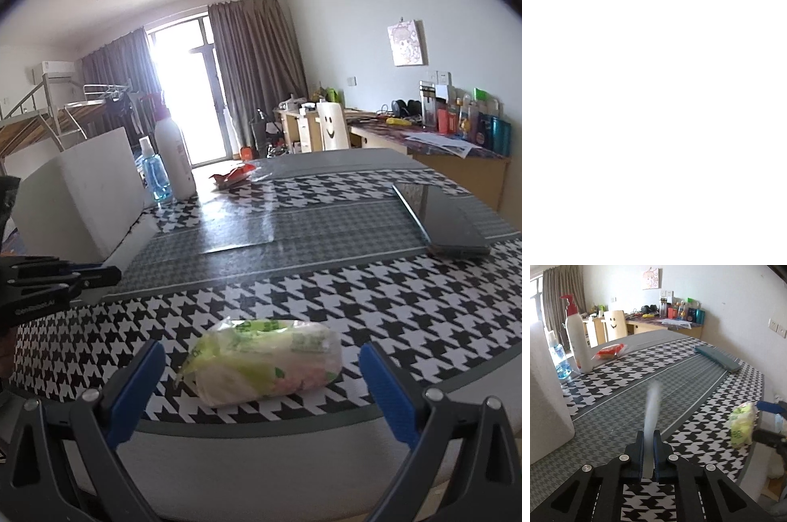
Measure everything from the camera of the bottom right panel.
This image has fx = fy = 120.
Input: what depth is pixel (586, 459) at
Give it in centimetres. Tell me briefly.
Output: The z-distance from the camera to pixel (586, 459) is 11.5 cm.
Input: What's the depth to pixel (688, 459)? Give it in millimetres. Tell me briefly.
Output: Seen from the camera, pixel (688, 459) lies at a depth of 129 mm.
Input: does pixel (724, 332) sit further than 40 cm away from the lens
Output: Yes.
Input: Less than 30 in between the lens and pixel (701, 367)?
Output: Yes.
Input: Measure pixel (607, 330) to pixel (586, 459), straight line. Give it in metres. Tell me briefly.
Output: In the real scene, pixel (607, 330) and pixel (586, 459) are separated by 1.414 m, point to point.
